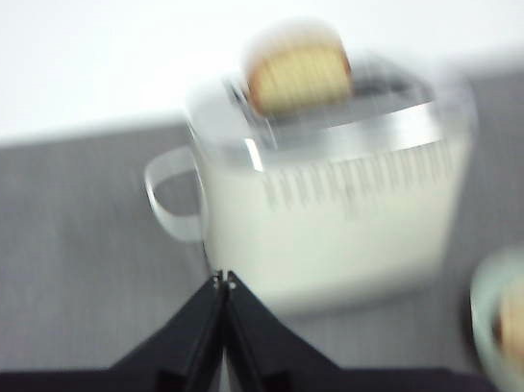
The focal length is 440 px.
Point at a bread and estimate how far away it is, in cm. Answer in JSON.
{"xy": [300, 69], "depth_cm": 41.6}
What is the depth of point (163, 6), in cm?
73.7
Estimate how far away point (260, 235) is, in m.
0.376
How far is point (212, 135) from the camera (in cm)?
38.4
